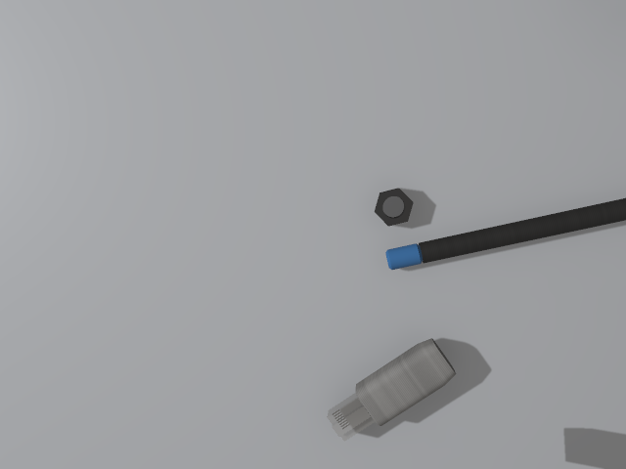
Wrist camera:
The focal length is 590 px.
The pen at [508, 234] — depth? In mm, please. Depth: 215 millimeters.
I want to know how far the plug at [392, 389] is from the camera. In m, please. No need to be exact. Approximately 0.22 meters.
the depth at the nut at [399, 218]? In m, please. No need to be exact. That's 0.22 meters.
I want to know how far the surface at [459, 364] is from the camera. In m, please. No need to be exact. 0.23 meters from the camera.
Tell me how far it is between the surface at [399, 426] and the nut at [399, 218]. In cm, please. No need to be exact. I'd say 8 centimeters.
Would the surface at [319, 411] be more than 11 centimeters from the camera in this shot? yes
